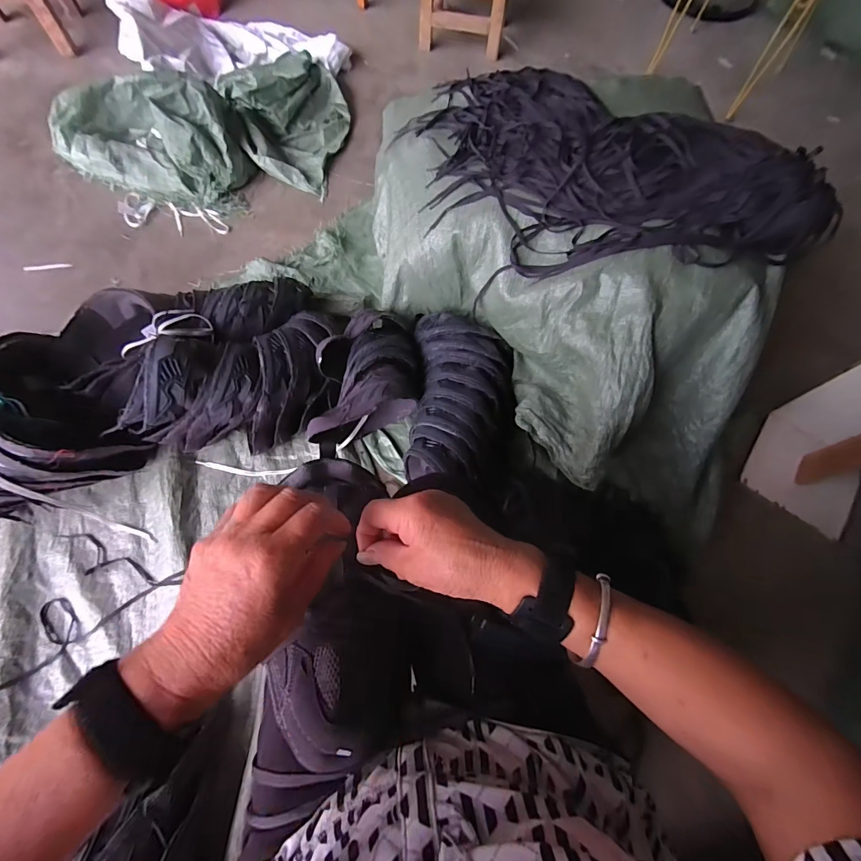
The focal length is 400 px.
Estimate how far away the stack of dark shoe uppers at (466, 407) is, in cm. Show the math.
Edge pixels: (468, 315), (456, 478)
Physical span ≈ 31.4 cm
Apparent span = √((468 − 456)² + (478 − 315)²) = 163 px
Depth = focal length × physical span ÷ apparent span = 400 × 31.4 ÷ 163 = 77.1 cm
